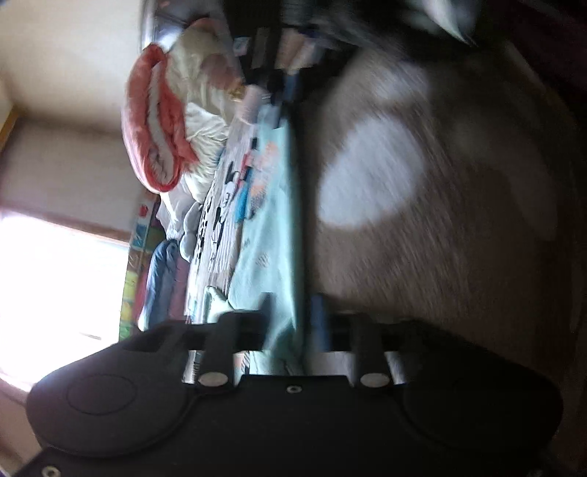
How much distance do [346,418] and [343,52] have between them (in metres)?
0.210

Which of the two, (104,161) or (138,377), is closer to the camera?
(138,377)

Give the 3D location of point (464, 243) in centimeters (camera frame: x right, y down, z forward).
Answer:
(6.0, 0.2, 8.3)

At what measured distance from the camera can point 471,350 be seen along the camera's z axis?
6.7 centimetres

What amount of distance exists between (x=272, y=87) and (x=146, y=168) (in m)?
0.891

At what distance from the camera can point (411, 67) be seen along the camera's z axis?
11.3cm

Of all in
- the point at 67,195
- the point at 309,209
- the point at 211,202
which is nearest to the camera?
the point at 309,209

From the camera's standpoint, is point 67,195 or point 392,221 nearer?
point 392,221

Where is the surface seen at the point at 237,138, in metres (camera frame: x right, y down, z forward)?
(-0.133, -0.227, 0.599)

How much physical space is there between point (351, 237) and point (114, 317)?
198.5 cm

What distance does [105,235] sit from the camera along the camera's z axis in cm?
156.1

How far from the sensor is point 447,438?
0.038m

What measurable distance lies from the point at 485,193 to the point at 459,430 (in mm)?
75

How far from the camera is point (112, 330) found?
4.984 feet

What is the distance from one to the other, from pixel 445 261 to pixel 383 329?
0.110 ft

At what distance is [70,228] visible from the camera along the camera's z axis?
56.68 inches

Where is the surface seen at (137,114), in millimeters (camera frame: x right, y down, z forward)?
(-583, -452, 815)

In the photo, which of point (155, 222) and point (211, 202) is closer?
point (211, 202)

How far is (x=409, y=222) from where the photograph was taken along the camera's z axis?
4.08 inches

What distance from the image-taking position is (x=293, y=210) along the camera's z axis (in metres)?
0.185

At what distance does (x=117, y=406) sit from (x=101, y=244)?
207.8cm

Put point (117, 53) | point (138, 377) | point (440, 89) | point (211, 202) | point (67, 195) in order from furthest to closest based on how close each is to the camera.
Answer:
point (67, 195)
point (117, 53)
point (211, 202)
point (440, 89)
point (138, 377)

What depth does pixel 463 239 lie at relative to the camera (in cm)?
8.4
